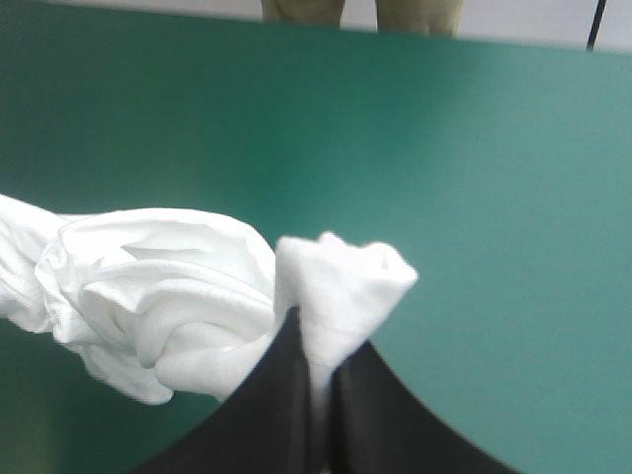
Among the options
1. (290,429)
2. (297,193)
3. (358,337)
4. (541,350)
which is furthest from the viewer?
(297,193)

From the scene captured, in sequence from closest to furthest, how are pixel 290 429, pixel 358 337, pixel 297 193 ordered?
pixel 290 429 → pixel 358 337 → pixel 297 193

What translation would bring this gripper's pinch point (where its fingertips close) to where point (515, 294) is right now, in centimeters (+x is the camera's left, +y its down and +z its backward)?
(-16.9, 3.6, -29.4)

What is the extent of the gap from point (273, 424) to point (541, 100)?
0.489 meters

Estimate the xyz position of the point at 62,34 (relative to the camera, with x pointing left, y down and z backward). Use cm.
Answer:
(30.9, -22.1, -60.4)

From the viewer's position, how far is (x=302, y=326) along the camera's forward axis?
0.106m

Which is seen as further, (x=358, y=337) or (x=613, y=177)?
(x=613, y=177)

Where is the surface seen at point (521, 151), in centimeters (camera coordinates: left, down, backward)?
(-19.6, -5.9, -46.4)

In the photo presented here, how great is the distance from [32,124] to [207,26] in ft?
0.751

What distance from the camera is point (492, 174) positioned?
0.460 m

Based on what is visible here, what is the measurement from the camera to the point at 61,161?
0.532 meters

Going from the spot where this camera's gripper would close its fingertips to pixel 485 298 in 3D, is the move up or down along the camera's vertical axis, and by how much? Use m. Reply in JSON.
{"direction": "down", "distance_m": 0.040}

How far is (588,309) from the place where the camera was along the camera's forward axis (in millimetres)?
404

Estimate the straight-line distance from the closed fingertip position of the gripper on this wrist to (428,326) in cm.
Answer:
31.4

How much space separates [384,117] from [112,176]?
0.291 meters

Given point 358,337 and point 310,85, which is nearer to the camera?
point 358,337

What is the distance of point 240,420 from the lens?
0.072 m

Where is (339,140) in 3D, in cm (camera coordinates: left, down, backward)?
(-2.5, -7.5, -49.6)

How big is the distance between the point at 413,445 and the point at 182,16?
24.09 inches

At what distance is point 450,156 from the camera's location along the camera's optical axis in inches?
18.61

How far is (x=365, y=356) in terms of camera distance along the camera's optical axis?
9.3cm

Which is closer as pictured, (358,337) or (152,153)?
(358,337)

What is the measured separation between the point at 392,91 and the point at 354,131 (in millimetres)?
61

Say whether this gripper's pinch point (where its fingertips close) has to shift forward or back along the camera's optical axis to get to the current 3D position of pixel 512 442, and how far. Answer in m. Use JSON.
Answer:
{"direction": "forward", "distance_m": 0.250}

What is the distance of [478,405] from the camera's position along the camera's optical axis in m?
0.386

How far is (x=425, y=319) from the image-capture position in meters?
0.418

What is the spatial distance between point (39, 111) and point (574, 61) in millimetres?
579
